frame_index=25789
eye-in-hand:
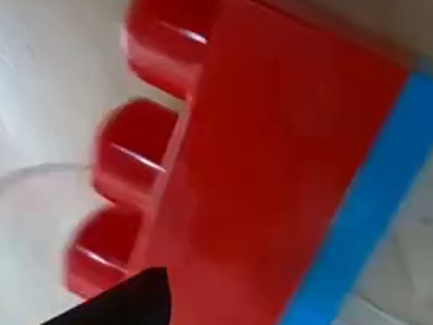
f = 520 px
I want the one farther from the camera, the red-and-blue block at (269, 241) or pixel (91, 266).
Of the red-and-blue block at (269, 241) and pixel (91, 266), the one farther from the camera is pixel (91, 266).
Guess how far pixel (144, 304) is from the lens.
Along the camera's viewing axis, pixel (144, 304) is 90 millimetres out.
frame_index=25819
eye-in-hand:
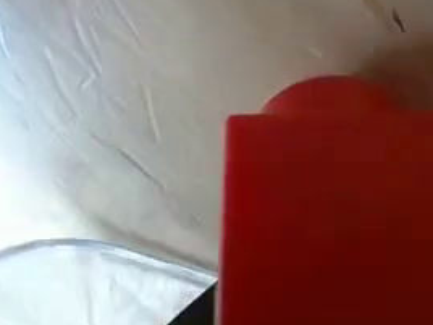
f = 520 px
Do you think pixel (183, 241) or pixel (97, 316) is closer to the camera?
In the depth comparison of pixel (183, 241) and pixel (97, 316), the closer one is pixel (183, 241).
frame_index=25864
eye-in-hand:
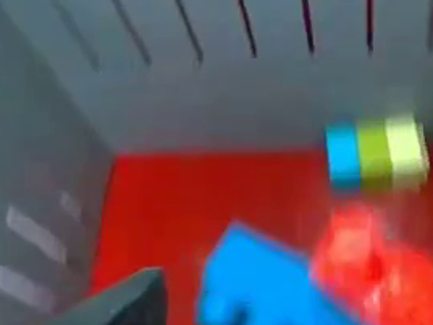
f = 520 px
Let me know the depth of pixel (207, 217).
The camera is separated from pixel (207, 217) by 337 millimetres.
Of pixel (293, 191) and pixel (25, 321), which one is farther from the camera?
Between pixel (25, 321) and pixel (293, 191), the greater distance from the camera belongs to pixel (293, 191).
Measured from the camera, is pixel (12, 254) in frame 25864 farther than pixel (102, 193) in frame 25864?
no
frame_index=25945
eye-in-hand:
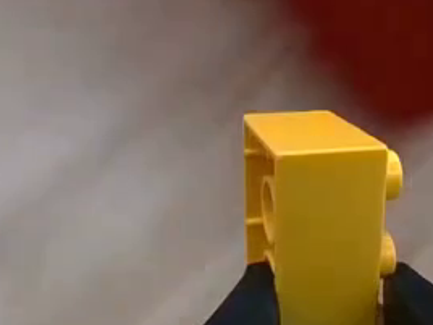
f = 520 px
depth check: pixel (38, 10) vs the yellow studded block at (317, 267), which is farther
Comparing how far pixel (38, 10) and the yellow studded block at (317, 267) are from the camera, the farther is pixel (38, 10).
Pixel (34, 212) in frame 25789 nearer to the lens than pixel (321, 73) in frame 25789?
no
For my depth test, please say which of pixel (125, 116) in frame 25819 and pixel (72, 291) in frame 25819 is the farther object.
Of pixel (125, 116) in frame 25819 and pixel (72, 291) in frame 25819, the camera is farther from pixel (72, 291) in frame 25819.
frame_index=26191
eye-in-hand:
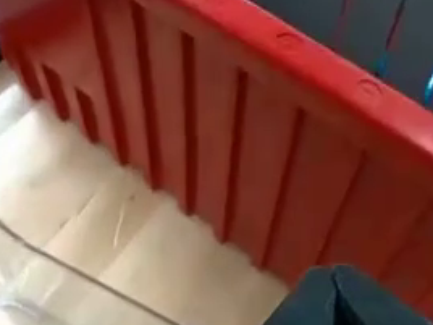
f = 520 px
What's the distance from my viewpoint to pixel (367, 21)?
Pixel (367, 21) lies at roughly 284 millimetres from the camera.
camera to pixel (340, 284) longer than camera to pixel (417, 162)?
no
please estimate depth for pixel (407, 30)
Pixel (407, 30) has a depth from the camera of 267 millimetres.
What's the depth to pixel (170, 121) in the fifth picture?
Measured from the camera, pixel (170, 121) in the fifth picture is 290 millimetres away.
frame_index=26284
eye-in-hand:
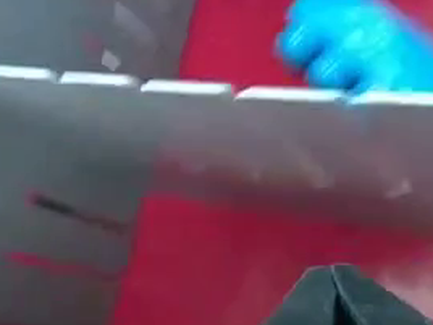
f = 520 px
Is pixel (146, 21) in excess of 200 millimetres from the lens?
yes
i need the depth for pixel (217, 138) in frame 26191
The camera is separated from pixel (217, 138) in frame 26191 by 264 millimetres.
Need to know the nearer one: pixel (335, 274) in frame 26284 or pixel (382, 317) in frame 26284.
Of pixel (335, 274) in frame 26284 and pixel (382, 317) in frame 26284, the one in front from the camera's view is pixel (382, 317) in frame 26284.
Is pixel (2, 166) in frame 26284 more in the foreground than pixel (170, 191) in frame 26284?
yes
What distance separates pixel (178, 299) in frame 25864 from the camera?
Relative to the camera, pixel (178, 299) in frame 25864 sits at a depth of 313 millimetres.
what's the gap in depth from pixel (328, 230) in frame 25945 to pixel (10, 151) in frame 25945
The extra depth of pixel (10, 151) in frame 25945 over pixel (328, 230) in frame 25945 is 160 millimetres.
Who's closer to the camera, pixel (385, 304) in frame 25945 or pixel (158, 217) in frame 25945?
When pixel (385, 304) in frame 25945 and pixel (158, 217) in frame 25945 are compared by distance to the camera, the closer is pixel (385, 304) in frame 25945.
